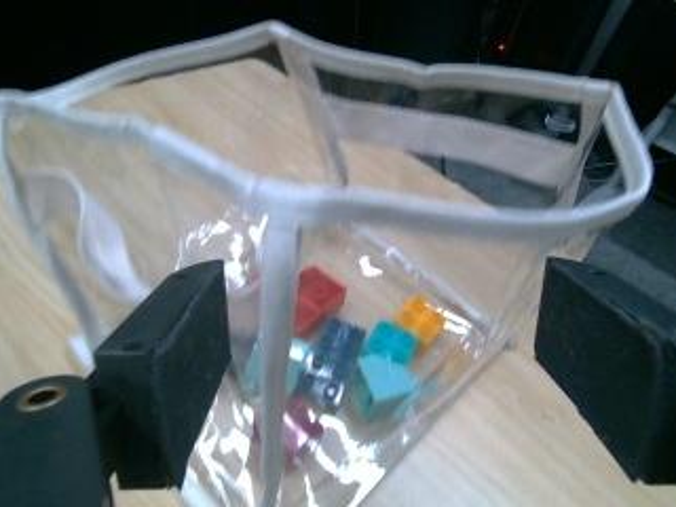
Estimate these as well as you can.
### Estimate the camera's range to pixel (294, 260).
12.5 cm

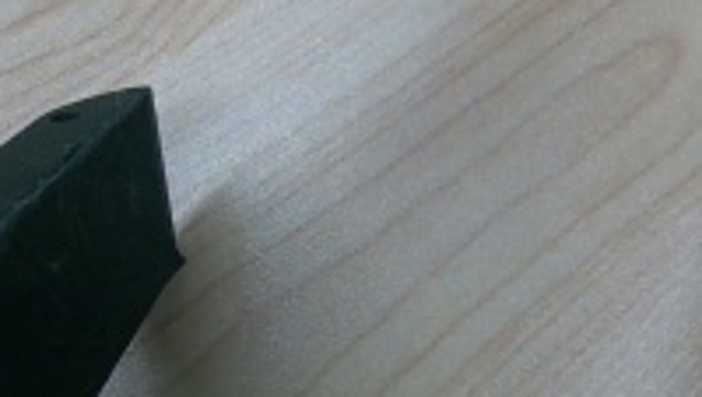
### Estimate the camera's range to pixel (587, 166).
10.0 cm

